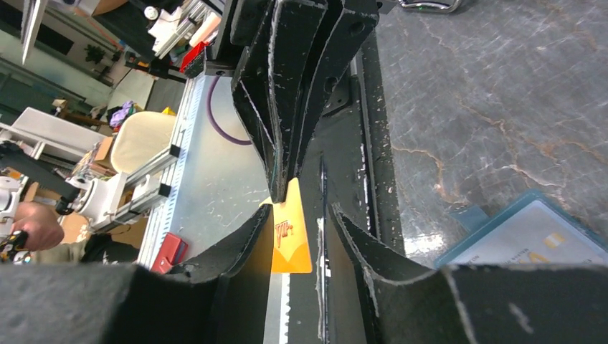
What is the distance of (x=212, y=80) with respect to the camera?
0.82 meters

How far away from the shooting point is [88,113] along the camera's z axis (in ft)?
16.05

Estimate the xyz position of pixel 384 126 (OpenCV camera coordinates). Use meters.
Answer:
(0.102, -0.058, 0.385)

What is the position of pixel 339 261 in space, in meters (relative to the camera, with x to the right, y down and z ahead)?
(0.011, 0.026, 0.093)

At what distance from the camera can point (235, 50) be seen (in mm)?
189

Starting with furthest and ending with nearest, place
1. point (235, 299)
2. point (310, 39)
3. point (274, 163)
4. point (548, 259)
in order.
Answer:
point (548, 259) > point (274, 163) > point (310, 39) > point (235, 299)

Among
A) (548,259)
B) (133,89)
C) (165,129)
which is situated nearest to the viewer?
(548,259)

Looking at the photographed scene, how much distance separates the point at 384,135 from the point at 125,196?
0.81 meters

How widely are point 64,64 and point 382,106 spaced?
238.43 inches

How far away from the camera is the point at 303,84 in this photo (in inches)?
6.48

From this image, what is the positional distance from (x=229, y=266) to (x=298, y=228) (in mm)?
105

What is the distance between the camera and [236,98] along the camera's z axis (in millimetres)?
202

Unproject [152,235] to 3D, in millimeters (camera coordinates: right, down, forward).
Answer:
(-338, 140, 694)

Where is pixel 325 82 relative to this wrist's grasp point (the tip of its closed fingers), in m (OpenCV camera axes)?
(0.013, -0.065, 0.015)

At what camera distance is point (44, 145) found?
2.75 meters

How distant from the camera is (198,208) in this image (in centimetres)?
60.2

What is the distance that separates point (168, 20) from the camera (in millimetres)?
1238

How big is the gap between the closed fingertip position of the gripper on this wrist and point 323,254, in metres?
0.23

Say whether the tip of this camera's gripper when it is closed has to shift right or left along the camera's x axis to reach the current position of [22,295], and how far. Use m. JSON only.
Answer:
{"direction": "left", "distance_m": 0.028}

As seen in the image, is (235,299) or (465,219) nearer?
(235,299)

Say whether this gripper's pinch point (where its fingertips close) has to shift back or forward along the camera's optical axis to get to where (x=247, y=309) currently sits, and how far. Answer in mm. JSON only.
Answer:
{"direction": "back", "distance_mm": 75}

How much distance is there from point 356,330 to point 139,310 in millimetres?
48

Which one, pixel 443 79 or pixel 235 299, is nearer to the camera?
pixel 235 299

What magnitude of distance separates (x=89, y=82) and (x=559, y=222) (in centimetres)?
620.4

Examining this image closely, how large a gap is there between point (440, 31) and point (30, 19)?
75.8cm

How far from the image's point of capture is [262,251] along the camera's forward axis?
100mm

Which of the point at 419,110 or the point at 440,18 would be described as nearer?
the point at 419,110
